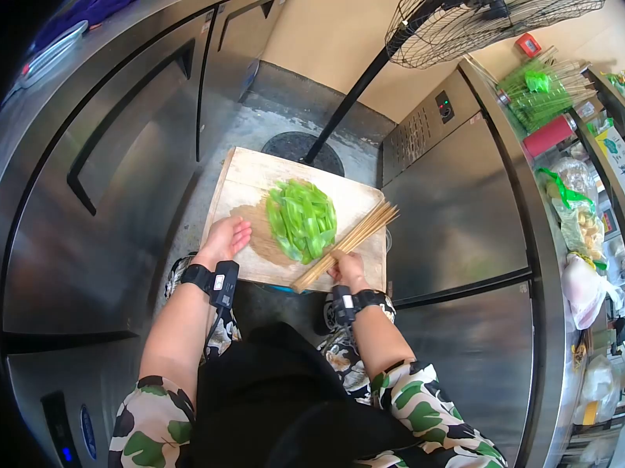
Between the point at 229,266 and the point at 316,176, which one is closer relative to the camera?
the point at 229,266

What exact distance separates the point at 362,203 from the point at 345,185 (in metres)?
0.075

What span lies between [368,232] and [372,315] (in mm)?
284

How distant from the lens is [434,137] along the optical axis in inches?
33.26

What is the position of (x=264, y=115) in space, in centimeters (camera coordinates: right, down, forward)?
(-26.7, -62.1, 114.7)

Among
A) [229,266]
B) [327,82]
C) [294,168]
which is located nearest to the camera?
[229,266]

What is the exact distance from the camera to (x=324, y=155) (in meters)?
1.161

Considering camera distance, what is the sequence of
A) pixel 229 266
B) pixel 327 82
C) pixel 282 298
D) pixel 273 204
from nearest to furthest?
1. pixel 229 266
2. pixel 273 204
3. pixel 282 298
4. pixel 327 82

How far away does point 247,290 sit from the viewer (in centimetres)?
82.3

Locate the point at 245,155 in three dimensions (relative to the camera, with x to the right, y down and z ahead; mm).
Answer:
(-183, -207, 602)

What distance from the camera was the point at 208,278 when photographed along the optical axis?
12.98 inches

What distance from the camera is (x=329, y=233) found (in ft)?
1.981

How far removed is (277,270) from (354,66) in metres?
0.953

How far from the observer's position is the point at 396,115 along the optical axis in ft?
3.768

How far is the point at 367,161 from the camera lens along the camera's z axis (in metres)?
1.372

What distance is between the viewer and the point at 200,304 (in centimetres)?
30.5

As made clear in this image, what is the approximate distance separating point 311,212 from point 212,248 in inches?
10.81

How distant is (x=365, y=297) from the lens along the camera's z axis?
0.432m

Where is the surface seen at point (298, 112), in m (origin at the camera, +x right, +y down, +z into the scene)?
(-0.091, -0.669, 1.212)

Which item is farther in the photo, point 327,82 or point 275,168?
point 327,82

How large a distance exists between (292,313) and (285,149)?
718 millimetres

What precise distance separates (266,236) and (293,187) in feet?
0.471
